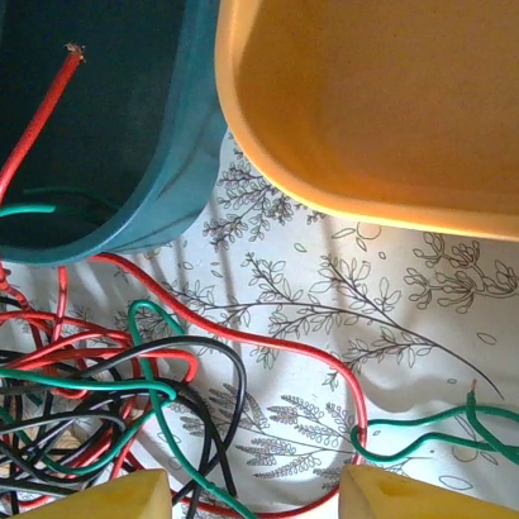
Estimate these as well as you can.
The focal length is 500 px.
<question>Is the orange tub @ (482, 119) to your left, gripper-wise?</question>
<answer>no</answer>
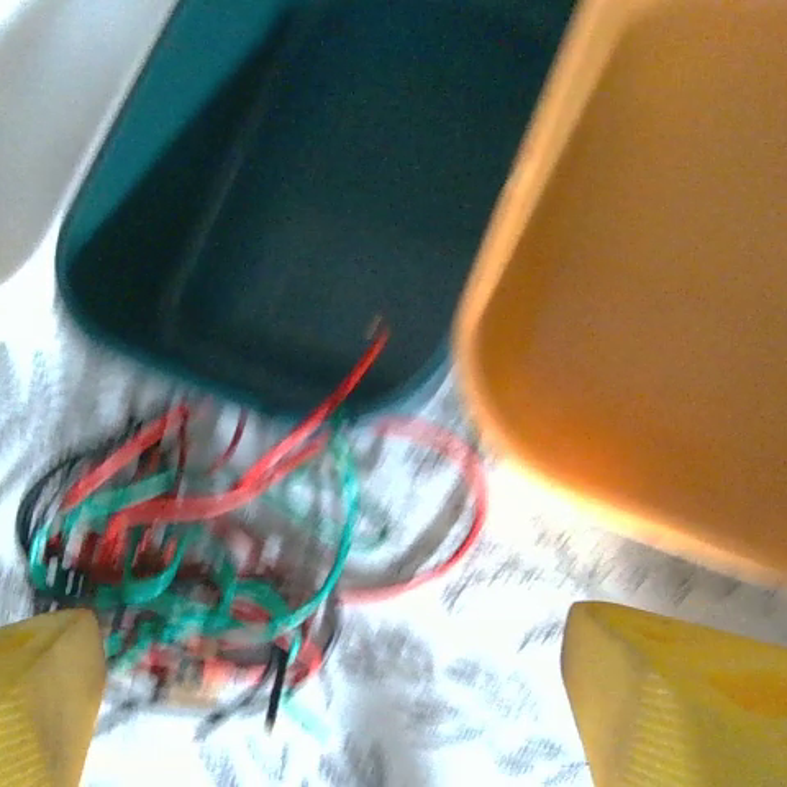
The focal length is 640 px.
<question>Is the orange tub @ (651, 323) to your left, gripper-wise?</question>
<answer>no</answer>
